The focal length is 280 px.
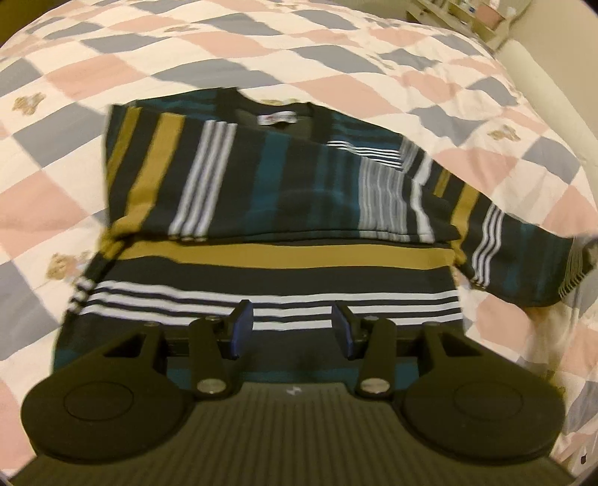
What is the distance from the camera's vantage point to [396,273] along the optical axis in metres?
0.297

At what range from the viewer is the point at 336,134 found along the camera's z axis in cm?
38.0

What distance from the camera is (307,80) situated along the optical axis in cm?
44.0

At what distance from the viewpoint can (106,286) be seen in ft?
0.723

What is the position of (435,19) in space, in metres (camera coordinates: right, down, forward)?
(0.742, -1.151, 0.977)

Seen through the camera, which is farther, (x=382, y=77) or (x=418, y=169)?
(x=382, y=77)

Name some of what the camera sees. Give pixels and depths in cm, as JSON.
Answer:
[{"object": "striped sweater", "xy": [283, 194], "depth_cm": 30.7}, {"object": "checked bed quilt", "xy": [261, 40], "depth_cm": 48.7}]

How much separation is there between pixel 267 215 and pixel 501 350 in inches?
14.89

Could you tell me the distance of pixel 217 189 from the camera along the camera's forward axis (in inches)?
11.56

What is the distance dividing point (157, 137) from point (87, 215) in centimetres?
12.6

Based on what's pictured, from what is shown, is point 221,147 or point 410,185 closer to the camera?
point 221,147

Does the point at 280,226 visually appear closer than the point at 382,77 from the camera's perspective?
Yes

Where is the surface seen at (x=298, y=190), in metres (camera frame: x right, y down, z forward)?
(0.004, -0.053, 0.312)

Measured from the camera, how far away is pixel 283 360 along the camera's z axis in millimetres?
233

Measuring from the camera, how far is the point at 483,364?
5.9cm

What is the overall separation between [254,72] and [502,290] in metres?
0.543

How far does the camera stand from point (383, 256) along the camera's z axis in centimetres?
30.4

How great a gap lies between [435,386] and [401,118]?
509 millimetres
